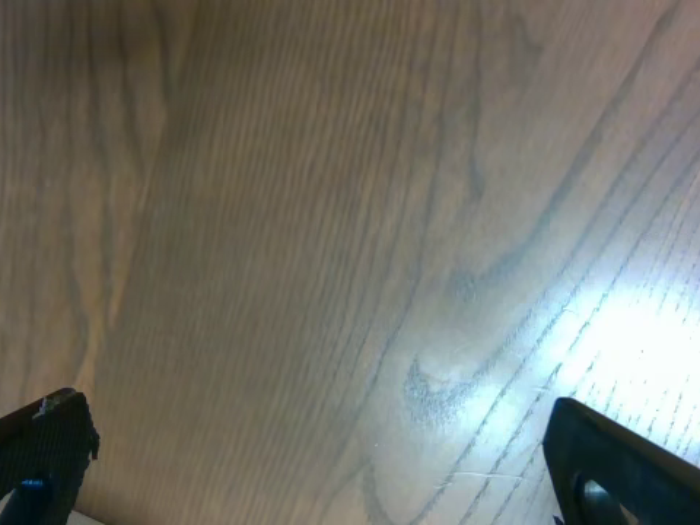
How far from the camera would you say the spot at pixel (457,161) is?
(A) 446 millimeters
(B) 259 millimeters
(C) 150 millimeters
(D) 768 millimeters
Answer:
(B) 259 millimeters
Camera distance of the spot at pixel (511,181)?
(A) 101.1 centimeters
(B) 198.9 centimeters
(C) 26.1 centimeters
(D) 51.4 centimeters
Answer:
(C) 26.1 centimeters
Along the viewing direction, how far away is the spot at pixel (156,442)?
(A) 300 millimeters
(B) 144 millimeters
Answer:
(A) 300 millimeters
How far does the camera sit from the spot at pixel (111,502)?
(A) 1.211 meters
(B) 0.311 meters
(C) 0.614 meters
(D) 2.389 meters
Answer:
(B) 0.311 meters
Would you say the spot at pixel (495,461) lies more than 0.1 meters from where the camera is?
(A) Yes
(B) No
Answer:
(A) Yes
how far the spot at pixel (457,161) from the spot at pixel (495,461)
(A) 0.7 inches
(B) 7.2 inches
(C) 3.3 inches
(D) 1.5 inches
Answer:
(B) 7.2 inches
